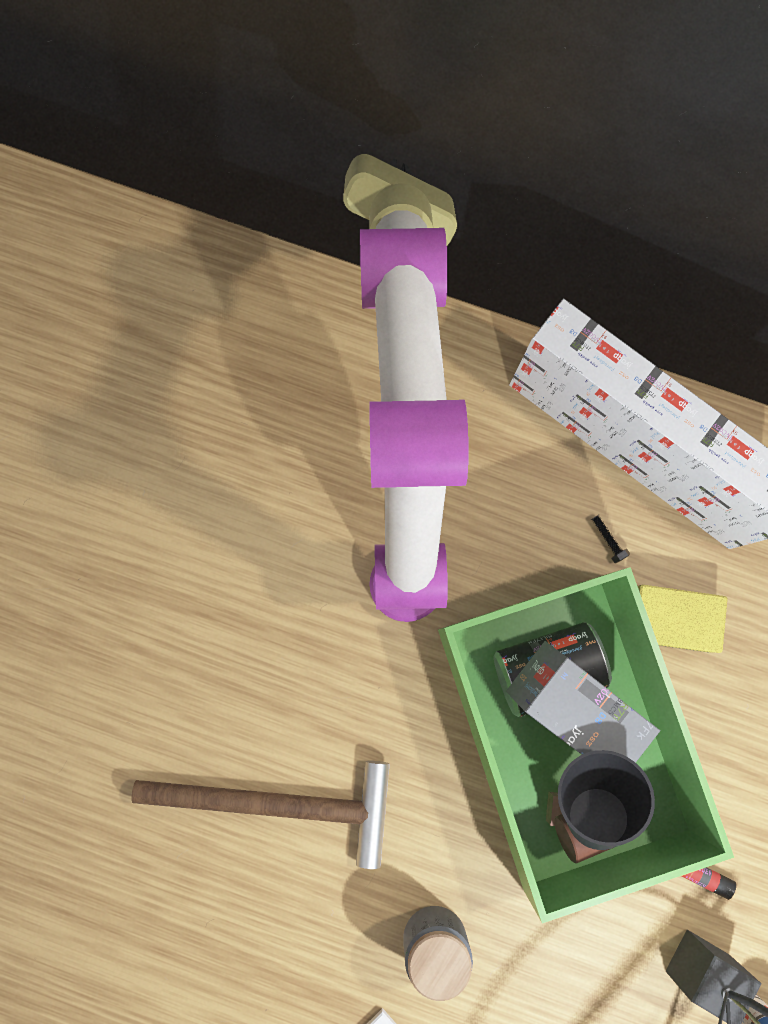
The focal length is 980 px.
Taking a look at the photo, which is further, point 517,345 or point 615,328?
point 615,328

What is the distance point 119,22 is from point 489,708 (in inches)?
32.75

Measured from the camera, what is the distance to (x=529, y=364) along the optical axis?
1.034 meters

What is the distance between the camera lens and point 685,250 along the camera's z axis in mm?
1066

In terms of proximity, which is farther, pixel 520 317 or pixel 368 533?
pixel 520 317

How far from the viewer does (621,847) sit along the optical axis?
1071 millimetres

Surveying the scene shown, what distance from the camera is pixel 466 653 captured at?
3.603 ft

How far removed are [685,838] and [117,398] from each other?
0.803m

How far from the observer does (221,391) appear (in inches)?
44.88

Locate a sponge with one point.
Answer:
[685, 618]

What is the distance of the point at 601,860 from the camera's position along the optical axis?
1066mm

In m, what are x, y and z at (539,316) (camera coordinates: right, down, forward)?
(0.223, -0.280, 1.398)

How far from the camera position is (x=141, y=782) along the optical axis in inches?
41.88

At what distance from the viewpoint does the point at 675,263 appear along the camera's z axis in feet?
3.619

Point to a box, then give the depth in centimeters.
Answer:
(579, 706), 95.8 centimeters

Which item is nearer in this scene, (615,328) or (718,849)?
(718,849)

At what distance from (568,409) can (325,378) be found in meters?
0.284

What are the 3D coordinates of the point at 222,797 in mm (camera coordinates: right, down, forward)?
(-175, 309, 1056)

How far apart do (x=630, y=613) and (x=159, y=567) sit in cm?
52.5
